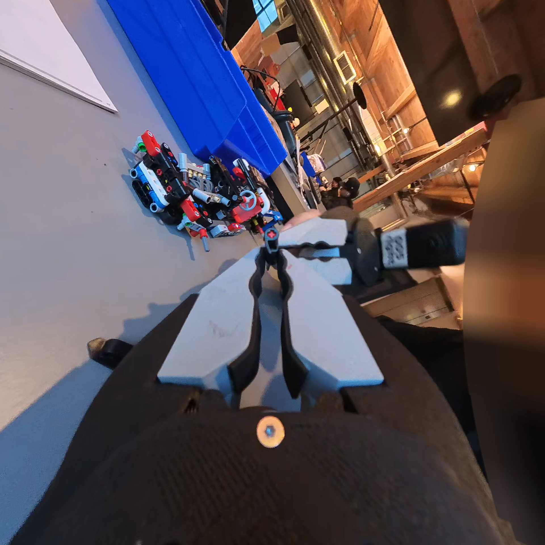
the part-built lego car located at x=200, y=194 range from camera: 21 cm.
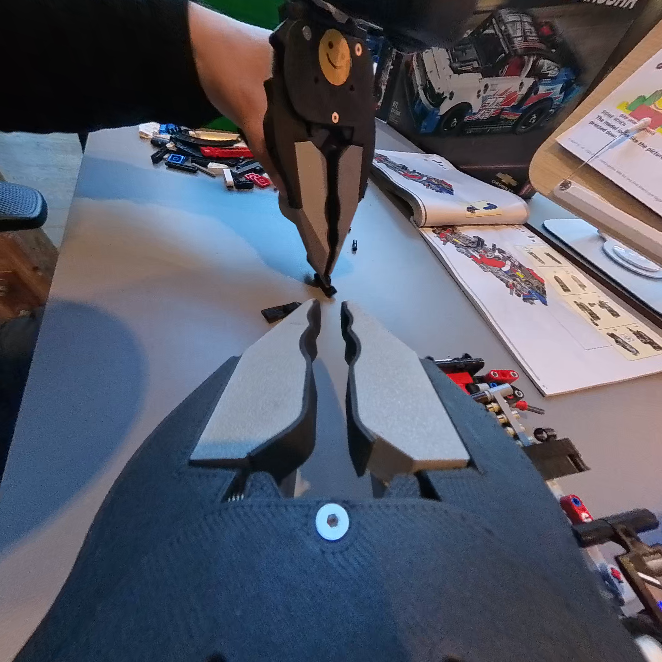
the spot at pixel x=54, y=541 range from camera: 13 cm.
